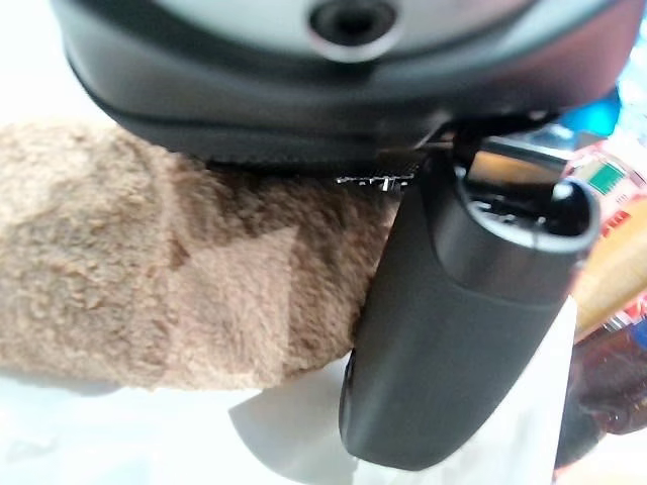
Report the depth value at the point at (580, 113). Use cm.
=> 5.4 centimeters
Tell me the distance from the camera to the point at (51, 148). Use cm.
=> 8.5 centimeters
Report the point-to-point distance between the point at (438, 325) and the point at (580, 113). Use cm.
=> 4.7 centimeters
